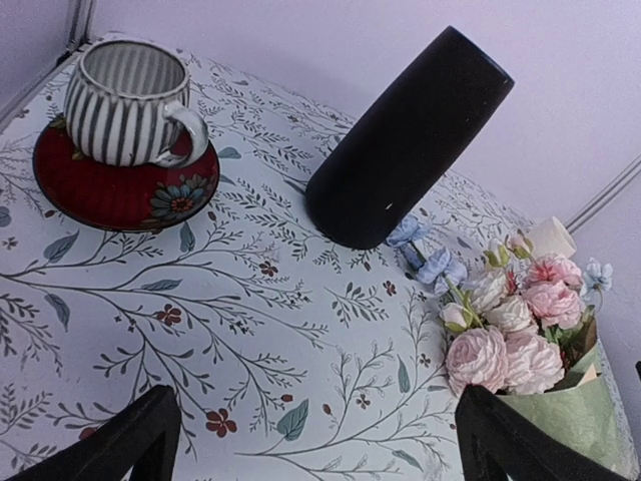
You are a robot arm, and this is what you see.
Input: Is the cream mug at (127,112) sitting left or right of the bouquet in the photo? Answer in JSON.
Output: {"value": "left"}
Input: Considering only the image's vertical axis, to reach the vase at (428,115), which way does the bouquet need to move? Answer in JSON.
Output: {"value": "up"}
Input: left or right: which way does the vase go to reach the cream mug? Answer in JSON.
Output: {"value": "left"}
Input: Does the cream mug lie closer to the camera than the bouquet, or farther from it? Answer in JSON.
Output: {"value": "closer"}
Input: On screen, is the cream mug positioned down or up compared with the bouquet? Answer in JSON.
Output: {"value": "up"}
